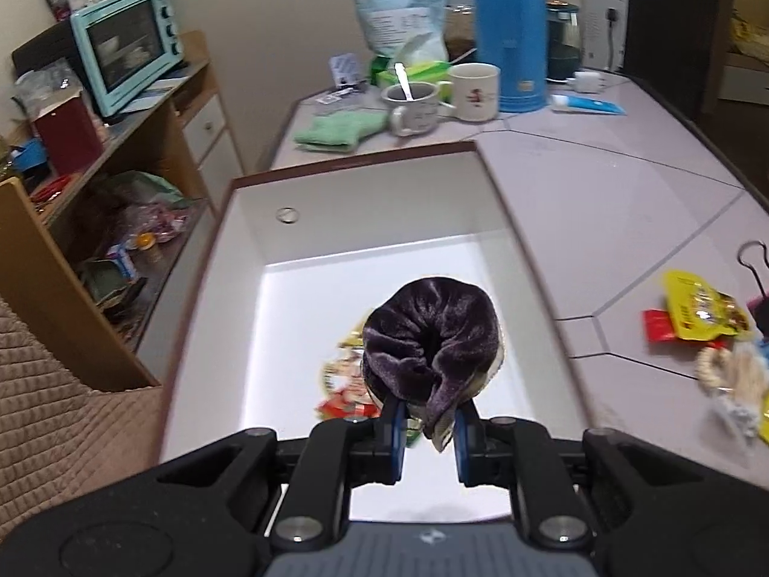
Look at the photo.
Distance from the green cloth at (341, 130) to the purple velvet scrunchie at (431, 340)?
~61.5cm
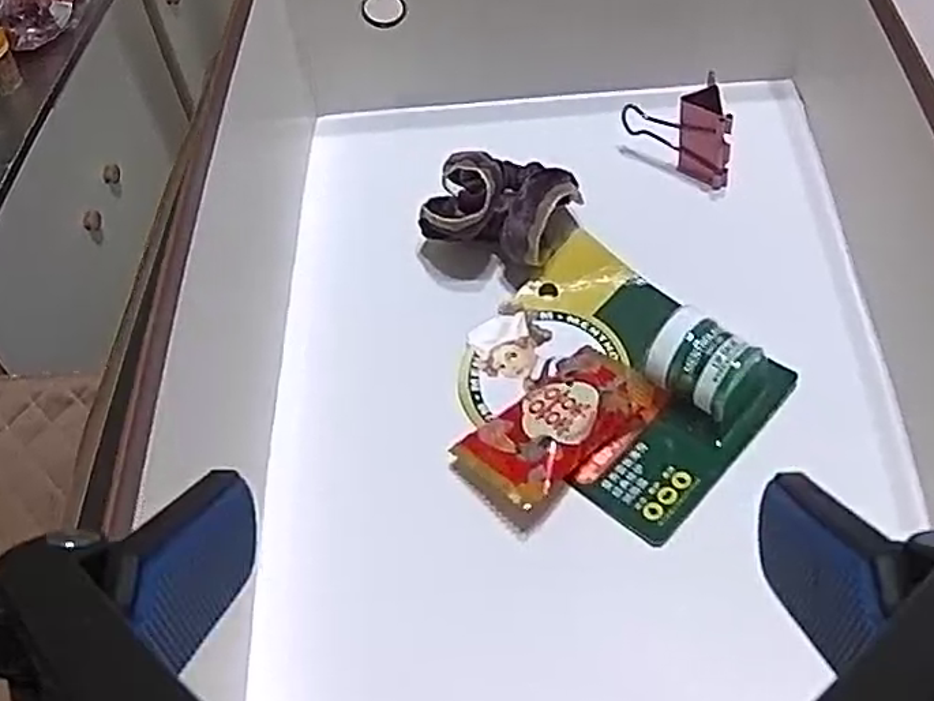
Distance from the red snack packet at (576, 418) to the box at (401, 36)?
~20.8cm
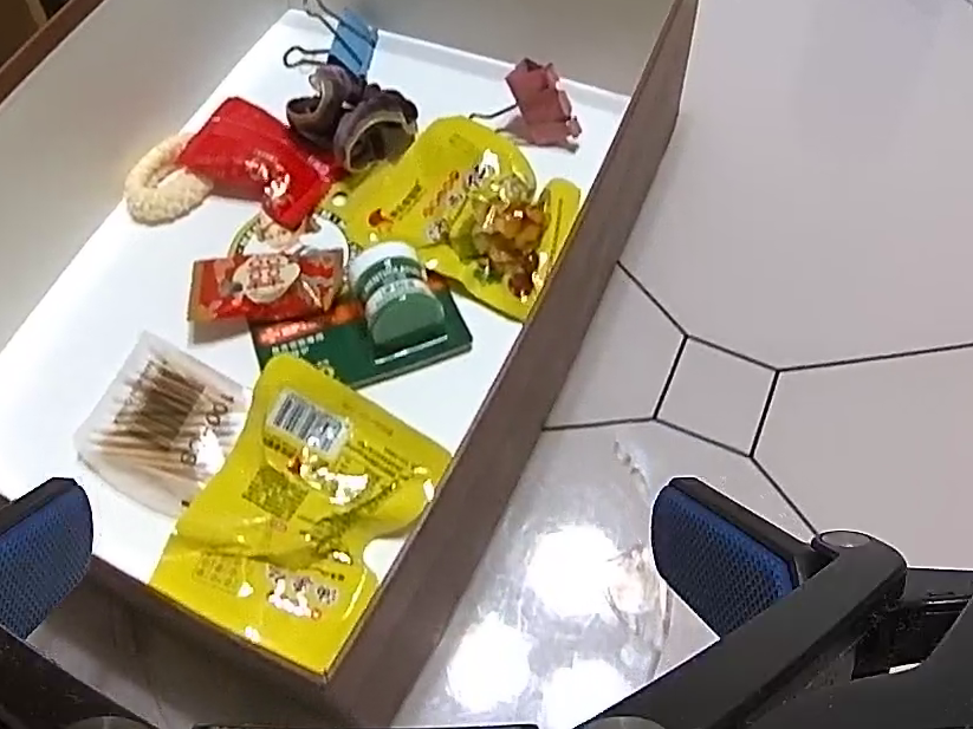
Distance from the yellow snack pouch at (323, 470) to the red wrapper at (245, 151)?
~17.7cm
